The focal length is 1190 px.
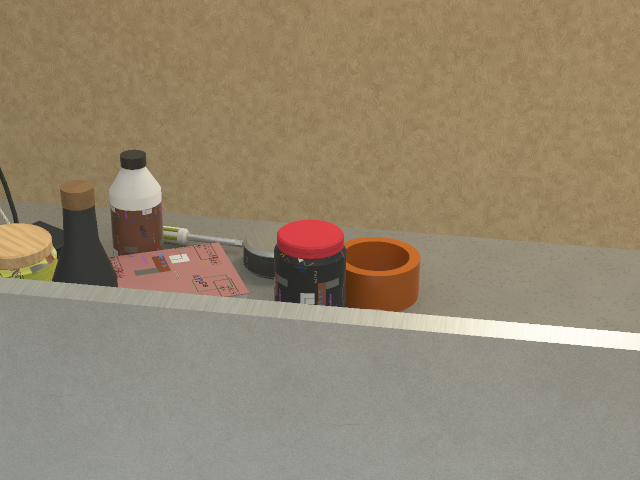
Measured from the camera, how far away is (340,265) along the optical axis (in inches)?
49.70

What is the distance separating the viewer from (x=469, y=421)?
72.5 cm

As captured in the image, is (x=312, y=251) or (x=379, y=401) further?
(x=312, y=251)

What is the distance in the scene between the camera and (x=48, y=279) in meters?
1.22

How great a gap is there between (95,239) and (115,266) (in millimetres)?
284

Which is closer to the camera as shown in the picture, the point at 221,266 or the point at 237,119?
the point at 221,266

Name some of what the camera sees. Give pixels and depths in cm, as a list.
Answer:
- jar (310, 264): 124.4 cm
- bottle (135, 207): 137.2 cm

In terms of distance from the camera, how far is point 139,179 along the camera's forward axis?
137.1cm

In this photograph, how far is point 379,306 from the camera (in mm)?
1330

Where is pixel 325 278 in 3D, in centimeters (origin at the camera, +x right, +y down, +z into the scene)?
(0.6, 4.1, 125.4)

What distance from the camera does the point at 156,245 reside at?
1.41 metres

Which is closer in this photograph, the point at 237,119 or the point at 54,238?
the point at 54,238

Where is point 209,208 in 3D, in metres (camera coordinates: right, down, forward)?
(-0.173, -0.049, 1.865)

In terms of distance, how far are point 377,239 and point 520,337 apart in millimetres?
704

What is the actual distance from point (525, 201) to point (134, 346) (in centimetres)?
112.3

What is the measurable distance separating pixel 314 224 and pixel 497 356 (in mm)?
603

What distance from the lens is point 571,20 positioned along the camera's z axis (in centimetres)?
164.9

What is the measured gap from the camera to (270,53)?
1739 mm
